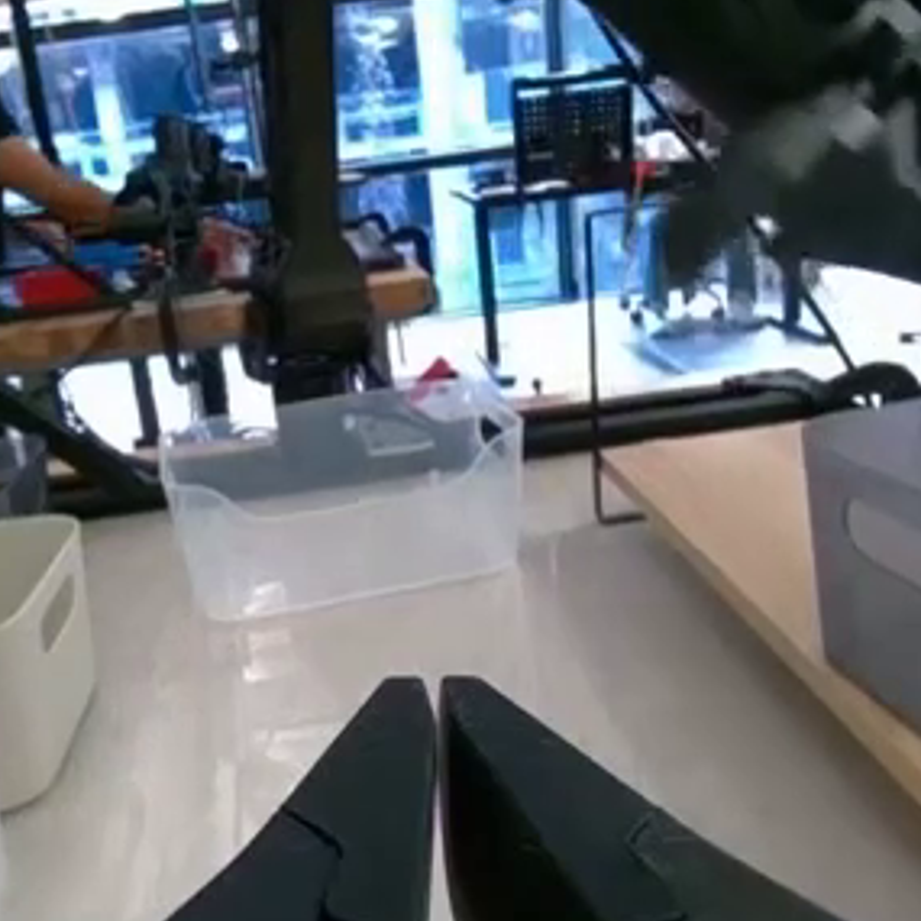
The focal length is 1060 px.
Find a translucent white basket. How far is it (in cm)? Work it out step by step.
Pixel: (392, 528)
Edge pixels: (177, 531), (522, 464)
Apparent span = √((522 - 177)² + (531 - 464)²) = 351 px
Physical span ≈ 18.9 cm
Distance = focal length · physical span / apparent span = 1060 · 18.9 / 351 = 57.1 cm
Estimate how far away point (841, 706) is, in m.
0.37
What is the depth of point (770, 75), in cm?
33.9
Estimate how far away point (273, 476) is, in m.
0.61
